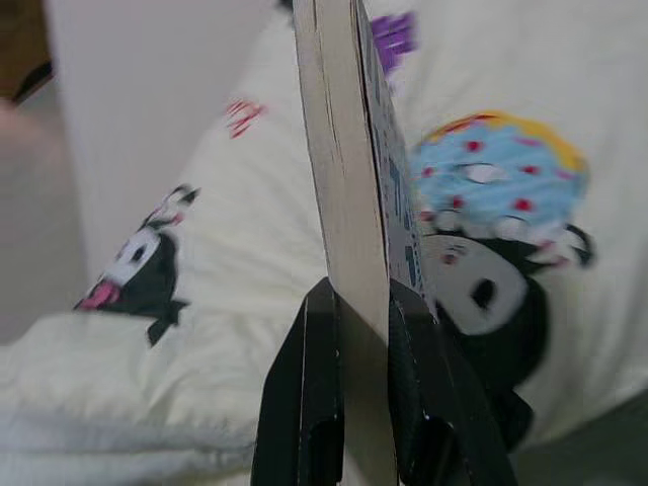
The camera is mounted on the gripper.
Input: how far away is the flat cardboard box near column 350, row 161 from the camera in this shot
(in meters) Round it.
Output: 0.10 m or so.
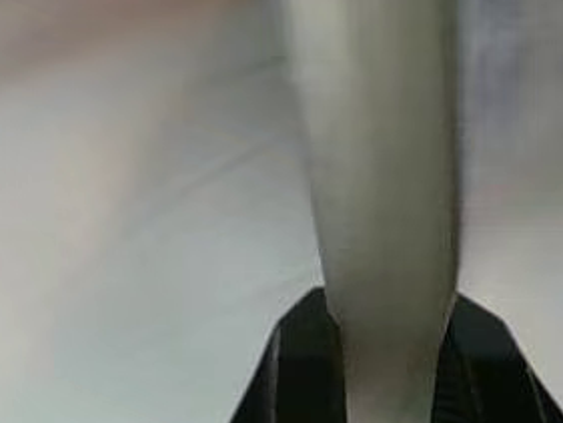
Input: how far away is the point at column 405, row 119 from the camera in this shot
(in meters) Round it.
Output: 0.08 m or so.
